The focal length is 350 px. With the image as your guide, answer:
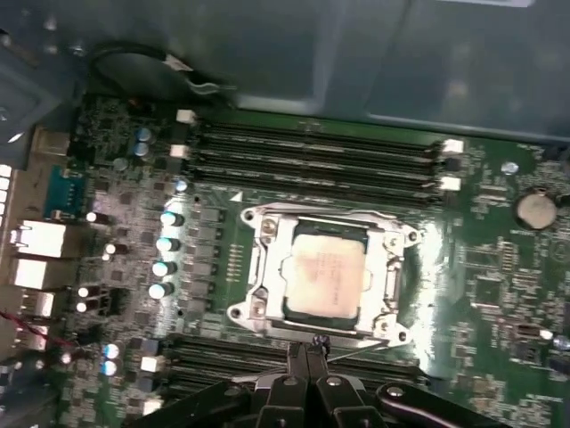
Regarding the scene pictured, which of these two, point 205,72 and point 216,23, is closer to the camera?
point 216,23

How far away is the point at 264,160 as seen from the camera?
0.683 feet

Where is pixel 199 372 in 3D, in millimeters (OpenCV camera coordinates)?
(-48, 86, 197)

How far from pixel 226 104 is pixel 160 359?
150mm

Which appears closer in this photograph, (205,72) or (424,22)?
(424,22)

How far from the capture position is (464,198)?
0.20m

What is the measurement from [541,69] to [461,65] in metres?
0.03

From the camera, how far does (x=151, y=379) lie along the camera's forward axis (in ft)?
0.60

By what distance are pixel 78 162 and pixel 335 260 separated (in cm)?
16.5

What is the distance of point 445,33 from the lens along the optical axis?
0.12m

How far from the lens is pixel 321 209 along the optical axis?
204 millimetres

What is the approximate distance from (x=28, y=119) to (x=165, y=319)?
0.12 metres

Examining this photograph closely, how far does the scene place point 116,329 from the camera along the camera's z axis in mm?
204

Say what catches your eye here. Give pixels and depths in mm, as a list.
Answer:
- cpu [329, 279]: 195 mm
- motherboard [499, 295]: 199 mm

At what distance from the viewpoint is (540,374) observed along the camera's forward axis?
0.637 ft

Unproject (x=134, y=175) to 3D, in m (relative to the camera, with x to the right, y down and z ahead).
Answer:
(-0.091, -0.026, 0.213)

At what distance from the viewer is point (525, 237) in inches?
7.93
